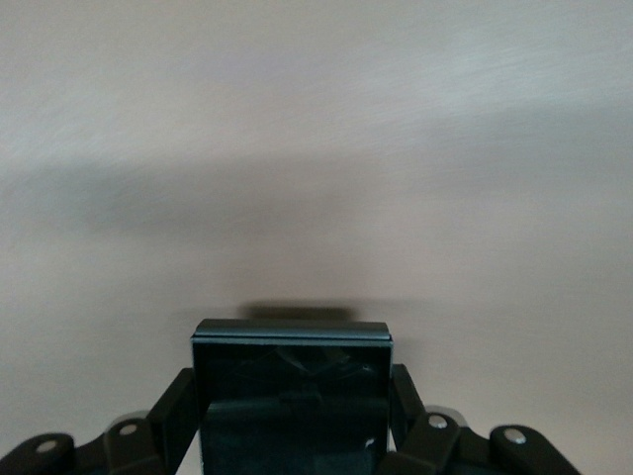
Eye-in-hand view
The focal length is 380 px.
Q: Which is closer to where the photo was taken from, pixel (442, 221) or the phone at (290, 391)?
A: phone at (290, 391)
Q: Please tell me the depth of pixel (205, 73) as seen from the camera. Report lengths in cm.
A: 14.3
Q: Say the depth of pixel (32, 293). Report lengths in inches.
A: 6.4
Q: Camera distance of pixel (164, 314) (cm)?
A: 16.6
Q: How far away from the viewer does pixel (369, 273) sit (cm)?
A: 16.2
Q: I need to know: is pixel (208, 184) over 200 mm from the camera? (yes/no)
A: no
